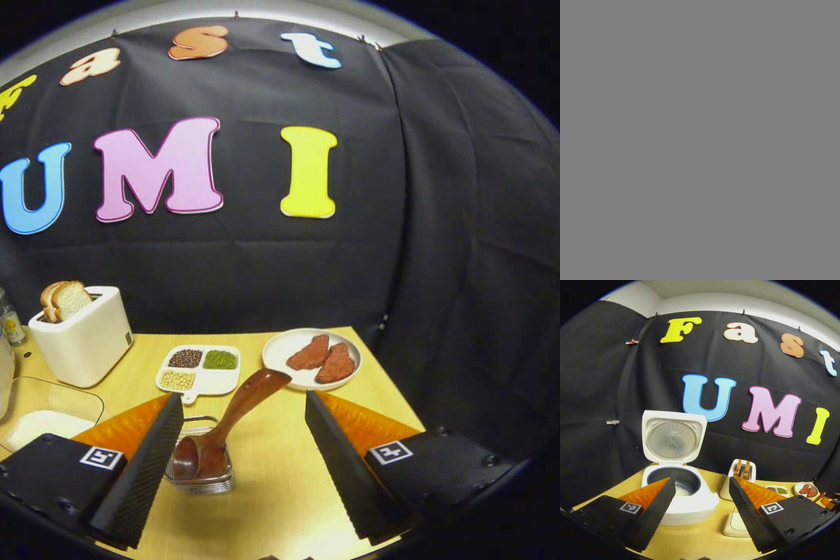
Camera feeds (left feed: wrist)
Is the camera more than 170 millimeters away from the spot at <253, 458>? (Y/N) Y
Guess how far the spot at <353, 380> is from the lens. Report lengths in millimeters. 419 millimeters.
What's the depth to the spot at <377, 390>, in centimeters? It's 39 centimeters away.
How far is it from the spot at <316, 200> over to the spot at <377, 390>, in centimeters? My estimate is 55 centimeters.
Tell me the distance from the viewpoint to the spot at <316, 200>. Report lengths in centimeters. Roughly 66 centimeters.
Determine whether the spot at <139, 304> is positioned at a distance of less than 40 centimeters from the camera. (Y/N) N
